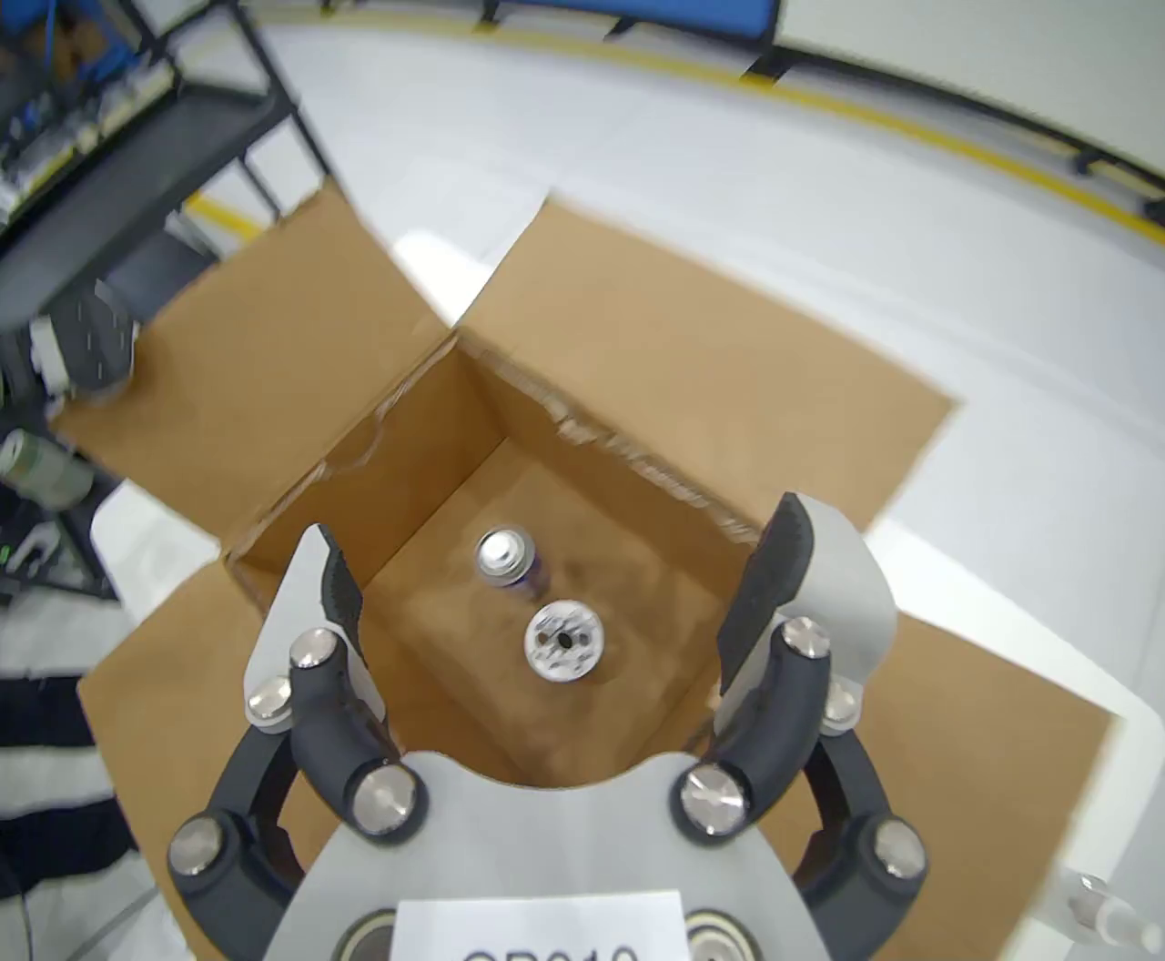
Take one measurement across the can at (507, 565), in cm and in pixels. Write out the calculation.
Actual size ≈ 4.0 cm
Edge pixels: (483, 576), (537, 554)
Size in the image = √((537 - 483)² + (576 - 554)²) = 58 px
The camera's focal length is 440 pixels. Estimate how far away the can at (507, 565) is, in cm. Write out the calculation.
Distance = focal length × actual size / size in the image = 440 × 4.0 / 58 = 30.3 cm
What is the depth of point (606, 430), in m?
0.281
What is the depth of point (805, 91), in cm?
159.4
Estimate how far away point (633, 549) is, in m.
0.401
